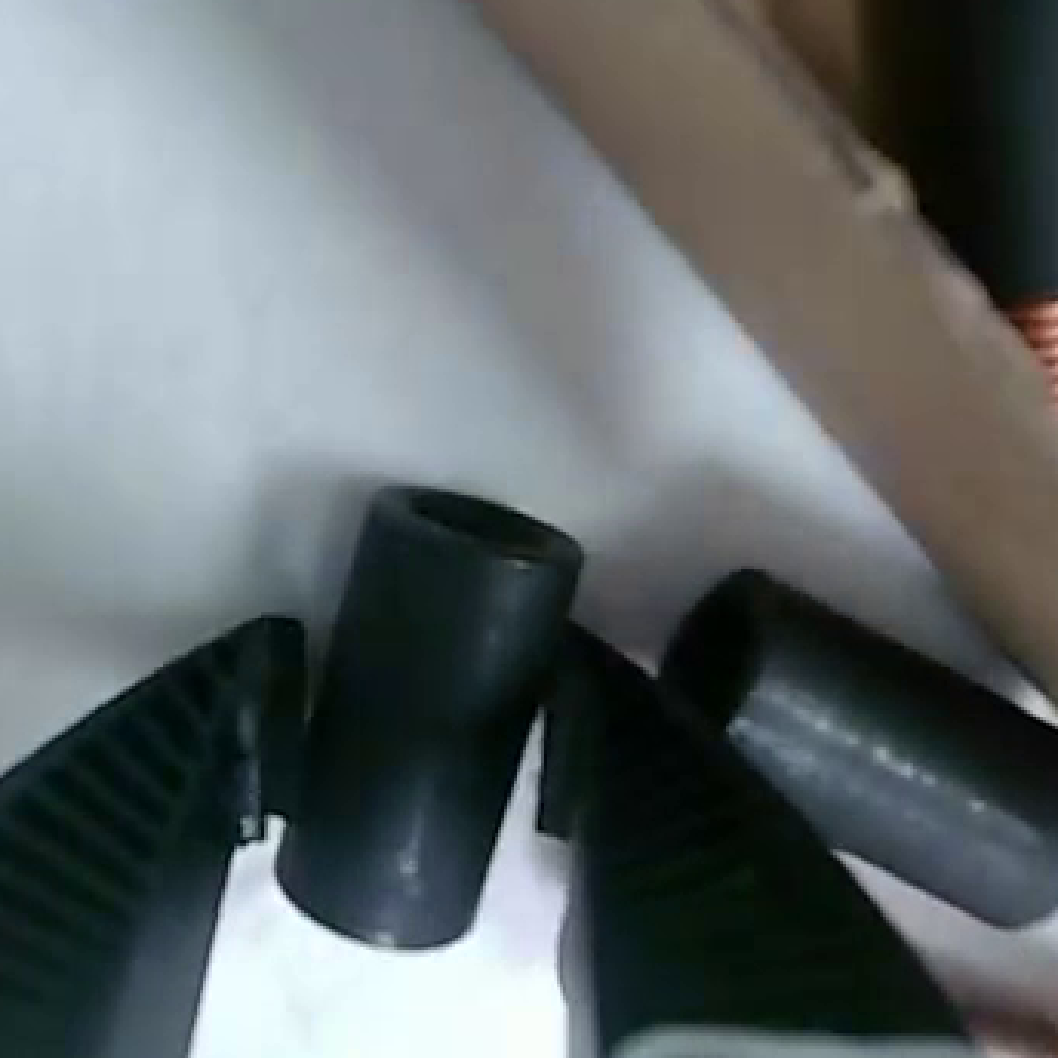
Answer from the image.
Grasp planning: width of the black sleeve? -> 19 millimeters
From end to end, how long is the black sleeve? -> 44 millimeters
